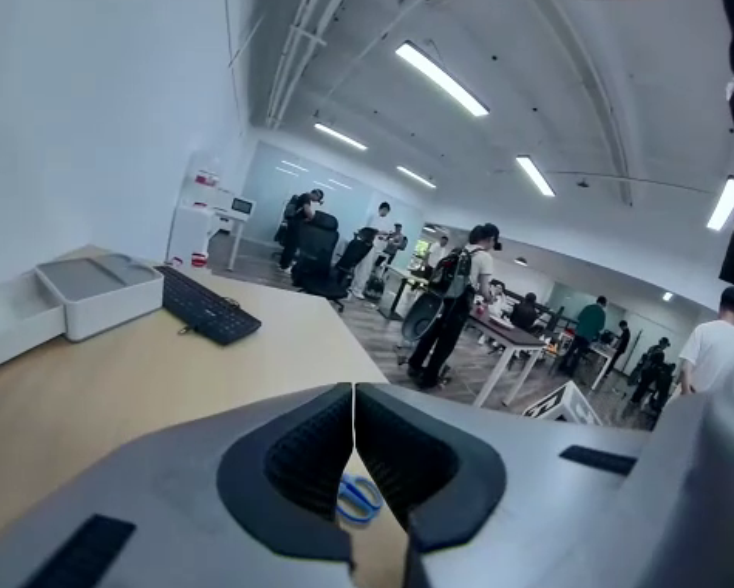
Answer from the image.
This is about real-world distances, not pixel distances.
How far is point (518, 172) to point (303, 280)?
5.08 meters
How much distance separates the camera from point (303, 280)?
2.19 meters
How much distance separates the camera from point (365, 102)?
3.69 meters
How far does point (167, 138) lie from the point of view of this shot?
0.86 meters
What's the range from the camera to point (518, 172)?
4.25 meters
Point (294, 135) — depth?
4.13 meters
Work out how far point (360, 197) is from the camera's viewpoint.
5.08 meters
